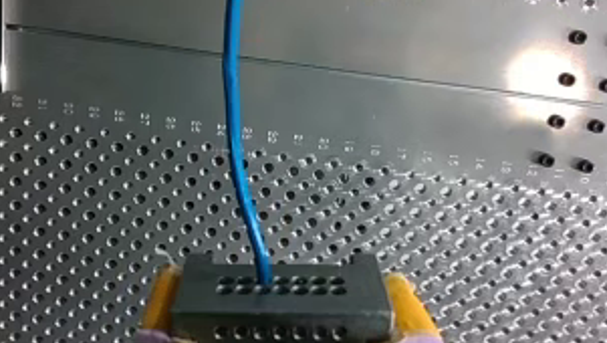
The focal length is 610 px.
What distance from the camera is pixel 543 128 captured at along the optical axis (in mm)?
465

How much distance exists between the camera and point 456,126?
0.465 metres

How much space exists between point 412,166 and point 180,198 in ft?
0.604

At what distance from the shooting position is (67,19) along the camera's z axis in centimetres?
44.9

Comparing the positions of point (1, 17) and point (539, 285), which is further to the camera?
point (539, 285)

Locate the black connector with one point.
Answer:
[281, 291]

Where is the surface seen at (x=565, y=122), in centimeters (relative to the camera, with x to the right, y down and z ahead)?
(19.4, -3.6, 46.3)

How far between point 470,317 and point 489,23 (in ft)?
0.766

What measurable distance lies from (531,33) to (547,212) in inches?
5.39

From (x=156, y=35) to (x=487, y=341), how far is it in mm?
362

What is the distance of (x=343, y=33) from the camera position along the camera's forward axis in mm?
450

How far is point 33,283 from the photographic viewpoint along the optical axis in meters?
0.501

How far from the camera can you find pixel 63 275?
0.498 m

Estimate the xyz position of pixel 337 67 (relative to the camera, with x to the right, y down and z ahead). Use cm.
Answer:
(2.5, -7.7, 45.6)

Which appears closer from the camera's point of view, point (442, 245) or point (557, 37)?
point (557, 37)

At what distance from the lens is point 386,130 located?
1.530 ft

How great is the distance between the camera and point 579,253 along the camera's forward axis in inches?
19.24

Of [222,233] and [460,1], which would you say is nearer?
[460,1]
